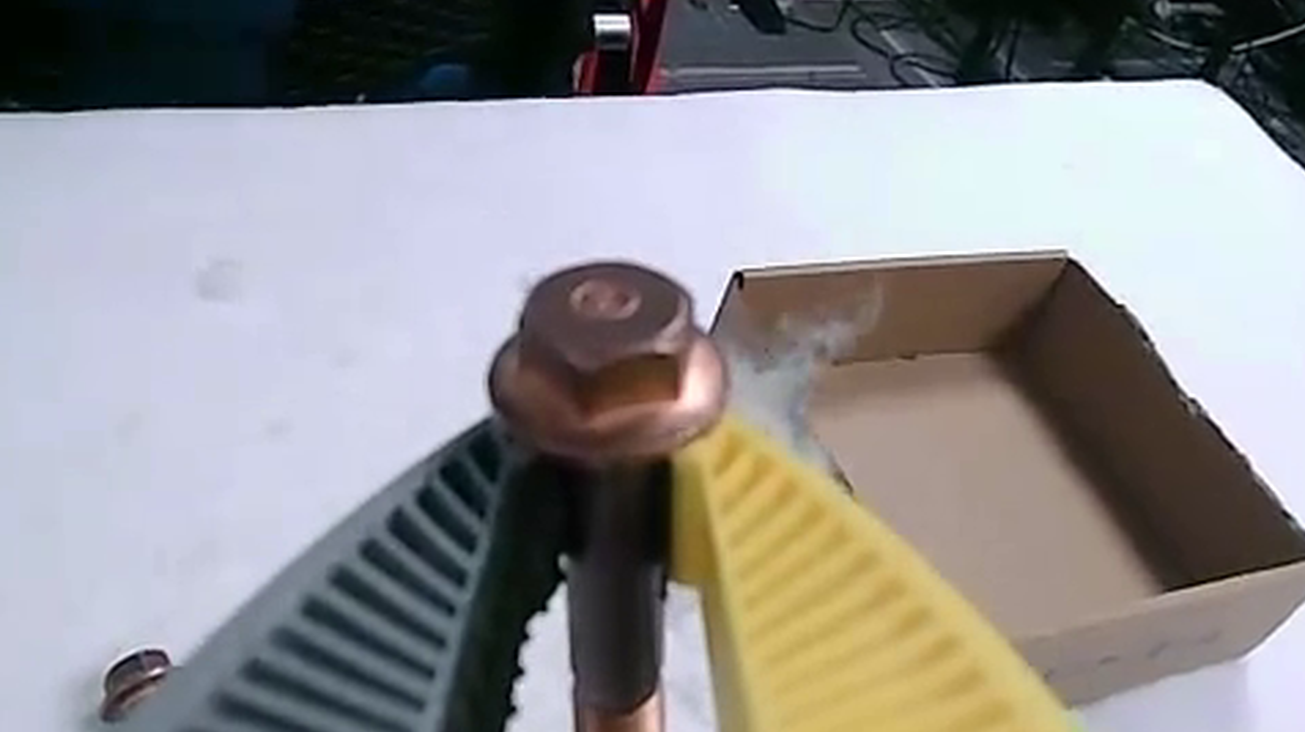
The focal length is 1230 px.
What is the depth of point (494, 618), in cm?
9.6
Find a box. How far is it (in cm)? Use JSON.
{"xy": [996, 407], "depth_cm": 46.7}
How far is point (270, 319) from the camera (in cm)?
41.3
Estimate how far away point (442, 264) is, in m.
0.45
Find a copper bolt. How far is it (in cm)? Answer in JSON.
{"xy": [607, 379], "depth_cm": 10.9}
